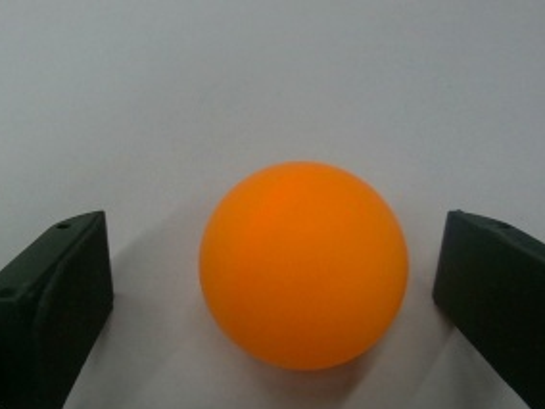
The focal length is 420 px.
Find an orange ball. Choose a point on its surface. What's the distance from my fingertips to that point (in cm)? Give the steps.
Where the fingertips would meet: at (267, 238), depth ~ 11.2 cm
Orange ball: at (304, 264), depth ~ 6.9 cm
Ahead = object depth - fingertip depth = 6.9 - 11.2 = -4.3 cm
Right of the fingertips ~ 0.2 cm
Down from the fingertips ~ 0.4 cm
Total distance = sqrt(ahead**2 + right**2 + down**2) = sqrt((-4.3)**2 + 0.2**2 + 0.4**2) = 4.3 cm
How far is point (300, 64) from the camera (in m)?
0.136
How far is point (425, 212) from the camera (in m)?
0.111
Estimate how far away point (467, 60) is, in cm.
13.6
